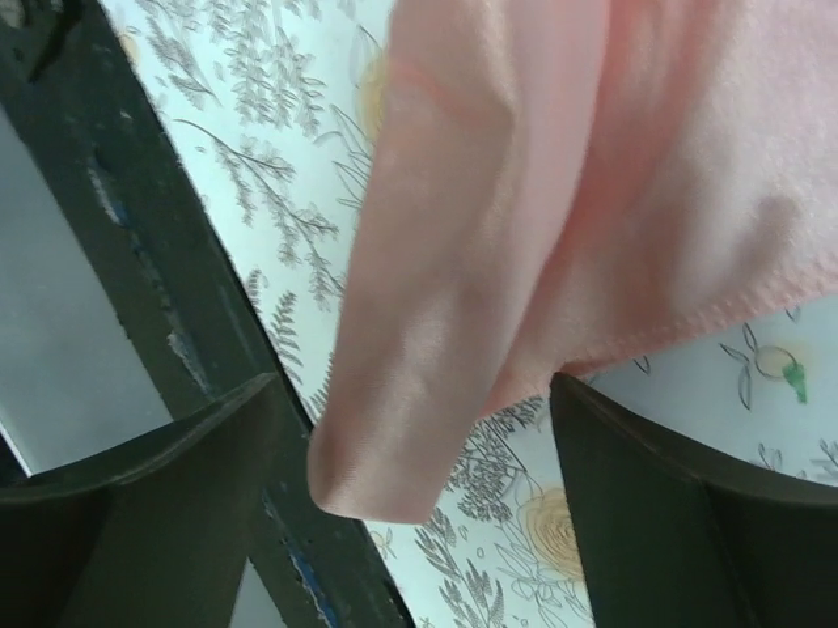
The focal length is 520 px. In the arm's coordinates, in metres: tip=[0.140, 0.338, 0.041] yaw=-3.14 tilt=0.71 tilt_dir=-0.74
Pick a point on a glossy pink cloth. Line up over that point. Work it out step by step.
Glossy pink cloth: pixel (604, 183)
Spot straight below the gripper: (414, 385)
Offset right in the picture ≈ 0.041 m
Offset up in the picture ≈ 0.059 m
Picture right, in the arm's axes = (cos(yaw), sin(yaw)) = (cos(-3.14), sin(-3.14)) = (-1.000, -0.002)
Picture up, in the arm's axes = (-sin(yaw), cos(yaw)) = (0.002, -1.000)
Move = offset right × picture right + offset up × picture up = 0.041 × (-1.000, -0.002) + 0.059 × (0.002, -1.000) = (-0.041, -0.059) m
Target = tip + move = (0.140, 0.338) + (-0.041, -0.059) = (0.099, 0.279) m
Length of the move = √((-0.041)² + (-0.059)²) = 0.072 m
Lined up to begin with (within 0.02 m)? 0.072 ≥ 0.02, so no
